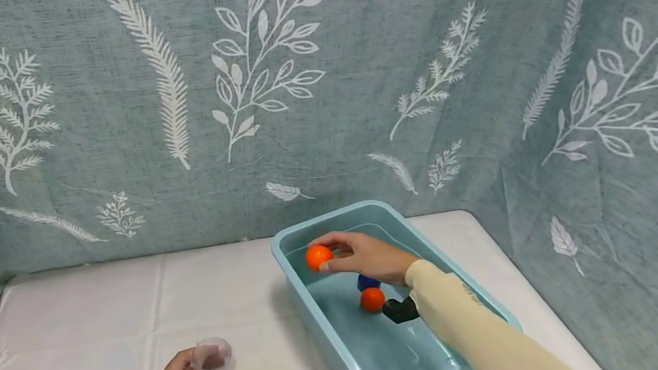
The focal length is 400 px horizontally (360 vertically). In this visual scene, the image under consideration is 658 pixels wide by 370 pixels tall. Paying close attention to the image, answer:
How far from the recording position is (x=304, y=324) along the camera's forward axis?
2.328ft

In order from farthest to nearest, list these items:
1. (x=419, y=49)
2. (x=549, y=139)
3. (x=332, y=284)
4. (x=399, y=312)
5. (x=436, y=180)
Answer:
(x=436, y=180) → (x=332, y=284) → (x=549, y=139) → (x=419, y=49) → (x=399, y=312)

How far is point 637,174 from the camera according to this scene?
0.605 metres

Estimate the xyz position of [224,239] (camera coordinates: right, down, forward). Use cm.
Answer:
(-22.0, 12.7, 82.5)

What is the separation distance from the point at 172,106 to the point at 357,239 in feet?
1.125

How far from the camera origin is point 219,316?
712 millimetres

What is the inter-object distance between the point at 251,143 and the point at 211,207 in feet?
0.564

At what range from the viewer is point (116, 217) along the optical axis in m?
0.657

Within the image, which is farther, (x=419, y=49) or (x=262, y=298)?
(x=262, y=298)

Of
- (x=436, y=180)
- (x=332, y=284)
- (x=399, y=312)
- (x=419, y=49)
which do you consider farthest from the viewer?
(x=436, y=180)

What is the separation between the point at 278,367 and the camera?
65.5 cm

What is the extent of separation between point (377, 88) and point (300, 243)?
311 mm

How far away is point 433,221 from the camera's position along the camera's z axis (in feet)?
3.175

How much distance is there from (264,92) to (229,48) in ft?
0.316

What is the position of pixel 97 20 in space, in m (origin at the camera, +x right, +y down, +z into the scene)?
(-0.273, -0.216, 0.429)

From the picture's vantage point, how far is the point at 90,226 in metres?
0.656

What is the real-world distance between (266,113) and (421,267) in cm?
33.5

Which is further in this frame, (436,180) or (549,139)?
(436,180)

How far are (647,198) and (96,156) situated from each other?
2.583 ft

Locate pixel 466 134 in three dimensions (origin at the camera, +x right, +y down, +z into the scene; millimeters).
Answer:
(260, -109, 798)

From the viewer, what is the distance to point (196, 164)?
24.89 inches

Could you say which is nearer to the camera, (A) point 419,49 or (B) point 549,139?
(A) point 419,49

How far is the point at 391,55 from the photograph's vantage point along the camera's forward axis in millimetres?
608
